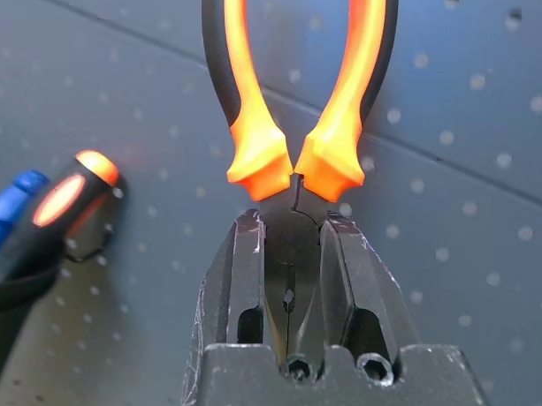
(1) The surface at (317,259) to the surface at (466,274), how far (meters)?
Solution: 0.090 meters
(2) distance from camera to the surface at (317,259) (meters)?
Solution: 0.116 meters
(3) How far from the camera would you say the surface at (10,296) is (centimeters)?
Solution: 14.2 centimeters
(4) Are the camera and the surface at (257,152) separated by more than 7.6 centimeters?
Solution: yes
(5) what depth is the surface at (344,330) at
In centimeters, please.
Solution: 8.3 centimeters
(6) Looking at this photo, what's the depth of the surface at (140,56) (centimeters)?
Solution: 18.4 centimeters
